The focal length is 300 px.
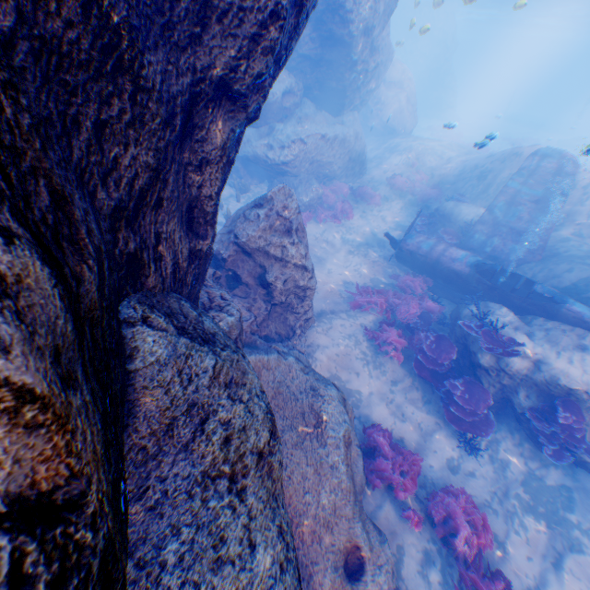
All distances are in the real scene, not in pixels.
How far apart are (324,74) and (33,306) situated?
59.0ft

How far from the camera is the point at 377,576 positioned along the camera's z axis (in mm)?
4734

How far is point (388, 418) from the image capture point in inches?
320

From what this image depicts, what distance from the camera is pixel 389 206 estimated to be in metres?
17.1

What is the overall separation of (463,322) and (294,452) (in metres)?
6.46

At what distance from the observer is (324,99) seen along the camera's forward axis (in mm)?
16641

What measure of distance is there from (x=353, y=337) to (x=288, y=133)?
10.1m

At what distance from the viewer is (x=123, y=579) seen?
1.03m

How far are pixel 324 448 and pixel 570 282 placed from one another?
9851mm

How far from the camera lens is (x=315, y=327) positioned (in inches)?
369

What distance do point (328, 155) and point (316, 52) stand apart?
4570 mm

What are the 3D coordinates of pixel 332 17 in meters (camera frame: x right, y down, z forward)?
(1.58, -11.75, 12.47)

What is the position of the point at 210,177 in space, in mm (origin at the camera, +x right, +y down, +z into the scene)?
(-1068, -1489, 3736)

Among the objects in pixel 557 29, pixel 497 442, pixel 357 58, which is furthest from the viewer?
pixel 557 29

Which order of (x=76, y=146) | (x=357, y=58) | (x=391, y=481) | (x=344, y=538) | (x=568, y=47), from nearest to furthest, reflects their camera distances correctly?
(x=76, y=146) < (x=344, y=538) < (x=391, y=481) < (x=357, y=58) < (x=568, y=47)

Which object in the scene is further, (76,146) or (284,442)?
(284,442)

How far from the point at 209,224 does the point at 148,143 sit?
57.9 inches

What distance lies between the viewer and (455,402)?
8023mm

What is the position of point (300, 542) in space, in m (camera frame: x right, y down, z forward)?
(0.07, 3.65, 4.35)

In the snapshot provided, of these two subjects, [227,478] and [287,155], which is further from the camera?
[287,155]

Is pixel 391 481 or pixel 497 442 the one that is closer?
pixel 391 481

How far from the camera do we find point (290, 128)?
1388 centimetres

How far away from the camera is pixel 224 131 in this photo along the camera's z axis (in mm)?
3658
